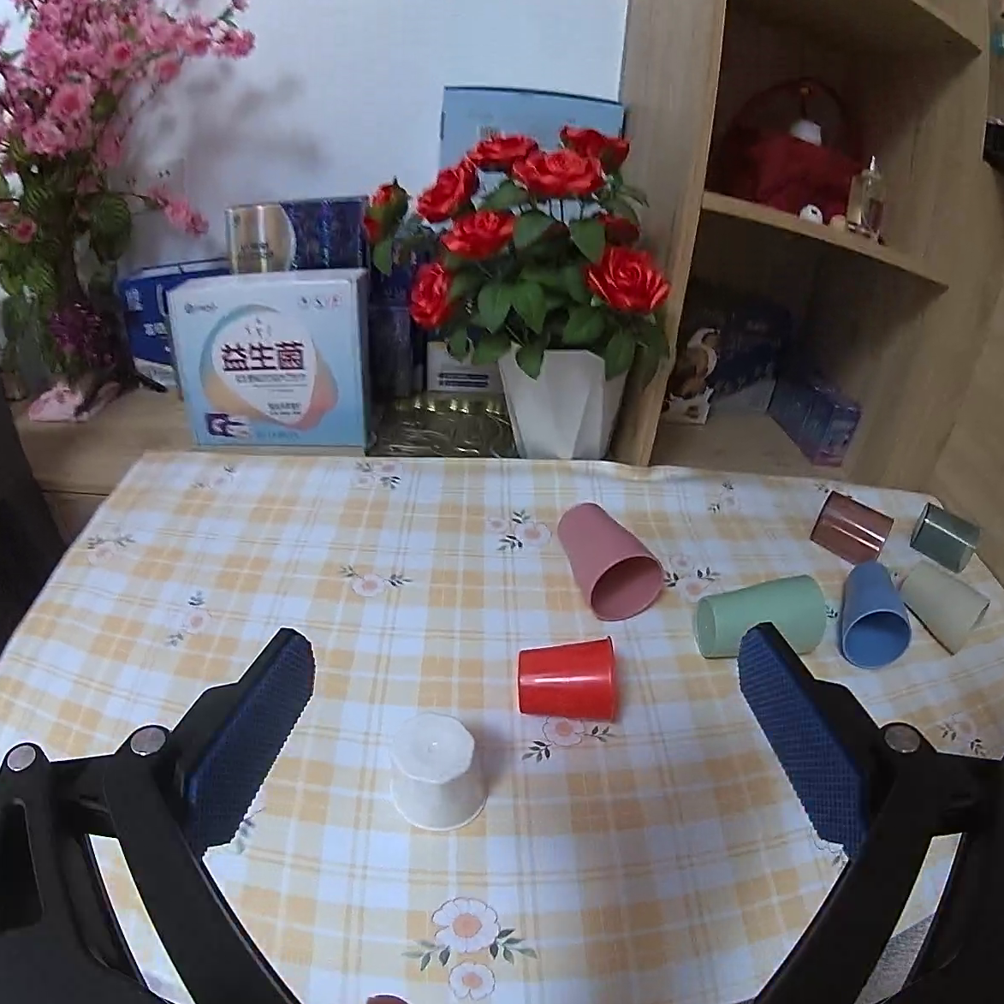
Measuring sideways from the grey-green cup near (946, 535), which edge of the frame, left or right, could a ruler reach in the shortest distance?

right

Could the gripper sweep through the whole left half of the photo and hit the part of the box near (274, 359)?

yes

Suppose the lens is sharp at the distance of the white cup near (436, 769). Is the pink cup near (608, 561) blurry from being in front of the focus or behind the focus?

behind the focus

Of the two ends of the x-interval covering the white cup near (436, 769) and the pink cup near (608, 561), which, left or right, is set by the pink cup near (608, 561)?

right

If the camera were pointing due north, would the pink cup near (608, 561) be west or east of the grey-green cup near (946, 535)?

west

